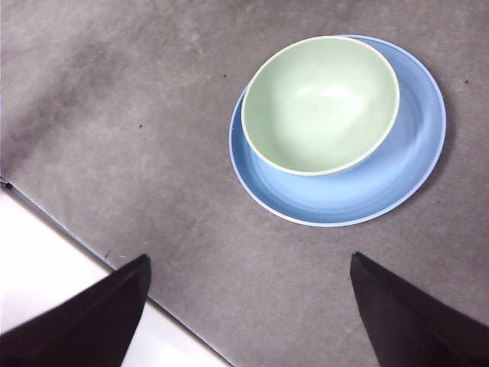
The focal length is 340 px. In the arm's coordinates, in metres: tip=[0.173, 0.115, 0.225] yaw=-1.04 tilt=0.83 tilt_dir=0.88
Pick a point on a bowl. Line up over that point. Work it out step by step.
Bowl: pixel (319, 108)
Where the gripper would land: (331, 303)
Offset right in the image ≈ 0.006 m (measured in the arm's xy plane; from this camera angle, the point appears left of the landing spot)
Offset up in the image ≈ 0.191 m
Image right, in the arm's axes = (cos(yaw), sin(yaw)) = (cos(-1.04), sin(-1.04)) = (0.506, -0.862)
Image up, in the arm's axes = (-sin(yaw), cos(yaw)) = (0.862, 0.506)
Move = offset right * image right + offset up * image up = 0.006 * (0.506, -0.862) + 0.191 * (0.862, 0.506) = (0.168, 0.091) m
Target = tip + move = (0.173, 0.115) + (0.168, 0.091) = (0.341, 0.206) m
Length of the move = sqrt(0.168^2 + 0.091^2) = 0.191 m
Lined up to begin with (within 0.02 m)? 0.191 >= 0.02, so no
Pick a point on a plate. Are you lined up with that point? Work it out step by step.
Plate: pixel (359, 194)
Where the gripper would land: (331, 303)
Offset right in the image ≈ 0.035 m
Offset up in the image ≈ 0.093 m
Image right, in the arm's axes = (cos(yaw), sin(yaw)) = (cos(-1.04), sin(-1.04)) = (0.506, -0.862)
Image up, in the arm's axes = (-sin(yaw), cos(yaw)) = (0.862, 0.506)
Move = offset right * image right + offset up * image up = 0.035 * (0.506, -0.862) + 0.093 * (0.862, 0.506) = (0.098, 0.017) m
Target = tip + move = (0.173, 0.115) + (0.098, 0.017) = (0.271, 0.132) m
Length of the move = sqrt(0.098^2 + 0.017^2) = 0.099 m
Lined up (within 0.02 m)? 0.099 >= 0.02, so no
